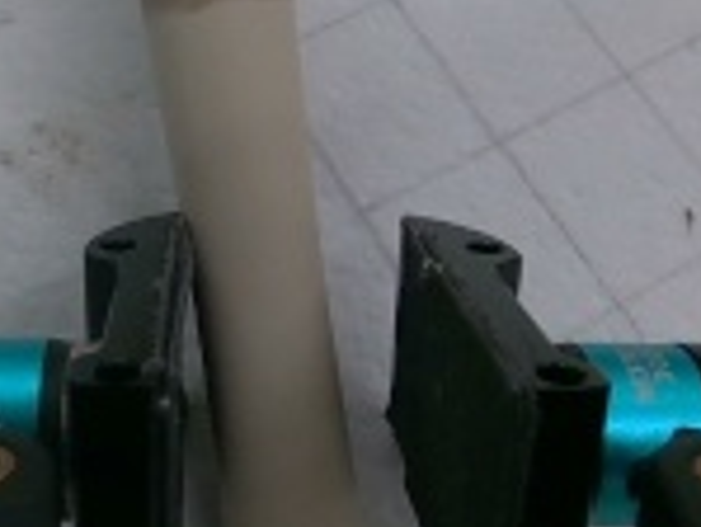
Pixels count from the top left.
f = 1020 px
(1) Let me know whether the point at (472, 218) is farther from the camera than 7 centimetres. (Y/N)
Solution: Y
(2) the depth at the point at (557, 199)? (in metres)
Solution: Roughly 0.126 metres from the viewpoint.
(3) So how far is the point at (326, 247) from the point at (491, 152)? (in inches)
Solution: Roughly 0.9 inches in a straight line.
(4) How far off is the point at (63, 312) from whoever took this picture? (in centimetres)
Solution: The depth is 11.0 centimetres.
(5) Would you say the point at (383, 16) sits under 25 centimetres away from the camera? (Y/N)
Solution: Y
